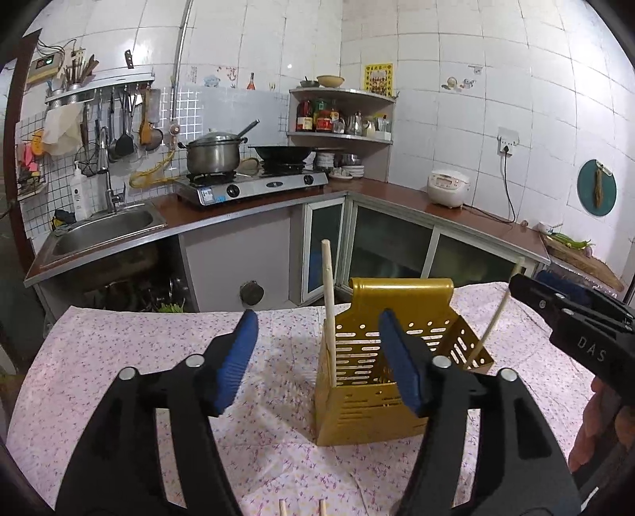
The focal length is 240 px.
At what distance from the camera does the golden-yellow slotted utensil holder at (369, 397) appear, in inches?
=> approx. 6.2 in
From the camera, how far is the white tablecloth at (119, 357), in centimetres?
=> approx. 25.1 cm
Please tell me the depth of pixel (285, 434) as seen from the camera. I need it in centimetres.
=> approx. 21.2 cm
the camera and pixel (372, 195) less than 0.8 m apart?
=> no
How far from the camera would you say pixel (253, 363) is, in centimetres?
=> approx. 29.7 cm
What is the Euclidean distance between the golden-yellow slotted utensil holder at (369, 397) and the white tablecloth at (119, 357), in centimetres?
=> approx. 34.9 cm
